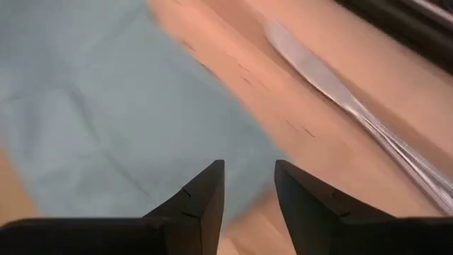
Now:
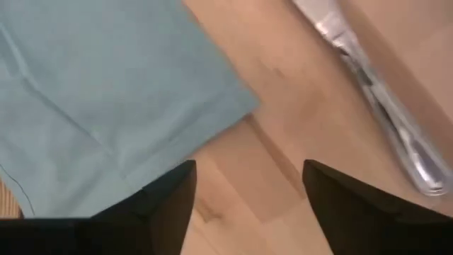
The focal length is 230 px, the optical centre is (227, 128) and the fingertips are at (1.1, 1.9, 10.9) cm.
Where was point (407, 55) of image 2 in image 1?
[401, 111]
